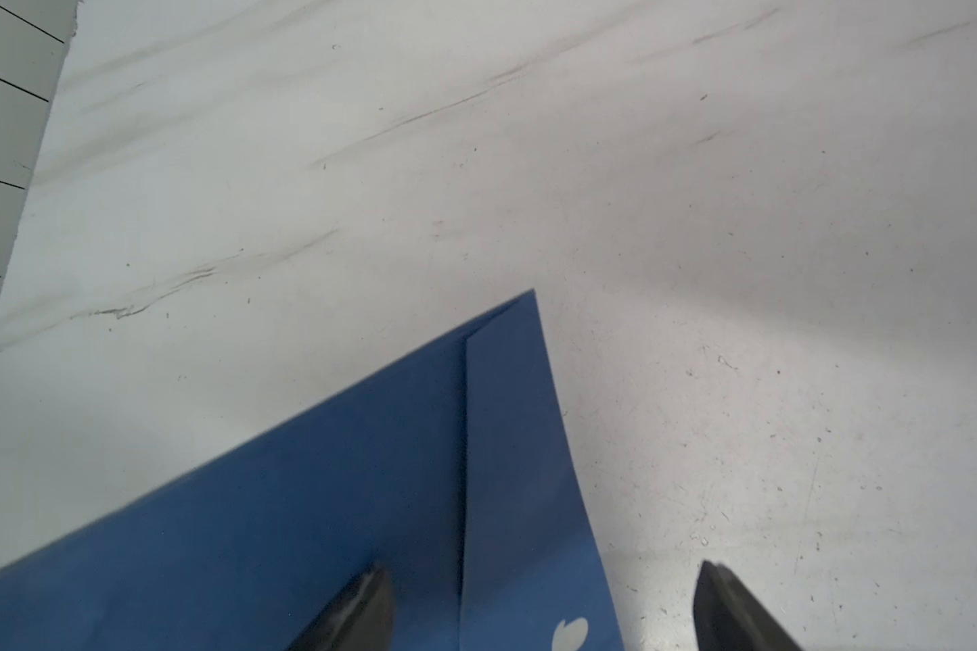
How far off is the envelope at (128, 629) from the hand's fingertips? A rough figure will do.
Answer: approximately 73 mm
